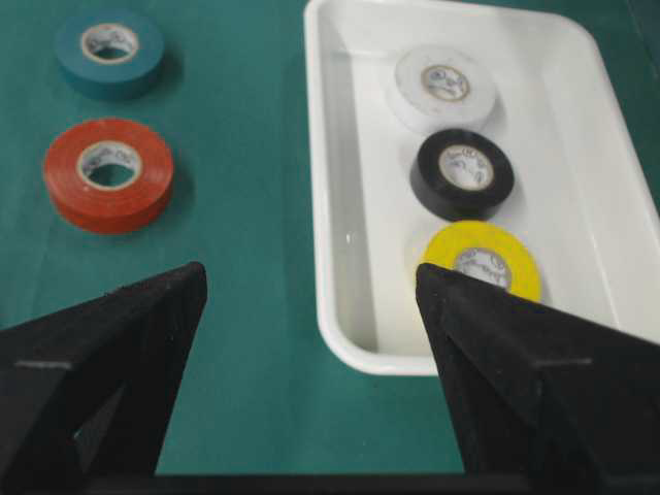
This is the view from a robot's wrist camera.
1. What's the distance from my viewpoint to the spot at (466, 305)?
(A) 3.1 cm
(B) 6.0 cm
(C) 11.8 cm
(C) 11.8 cm
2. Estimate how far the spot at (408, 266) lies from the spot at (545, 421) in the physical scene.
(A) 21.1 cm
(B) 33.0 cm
(B) 33.0 cm
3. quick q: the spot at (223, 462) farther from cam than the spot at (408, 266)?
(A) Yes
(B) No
(B) No
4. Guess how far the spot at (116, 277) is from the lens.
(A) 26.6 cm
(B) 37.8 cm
(B) 37.8 cm
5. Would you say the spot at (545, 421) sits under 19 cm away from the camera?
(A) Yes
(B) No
(A) Yes
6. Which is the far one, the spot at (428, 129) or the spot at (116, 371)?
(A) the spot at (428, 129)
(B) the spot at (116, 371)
(A) the spot at (428, 129)
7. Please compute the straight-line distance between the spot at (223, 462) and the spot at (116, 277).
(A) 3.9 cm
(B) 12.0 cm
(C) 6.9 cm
(B) 12.0 cm
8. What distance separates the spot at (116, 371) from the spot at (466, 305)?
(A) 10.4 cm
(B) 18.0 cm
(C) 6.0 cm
(C) 6.0 cm
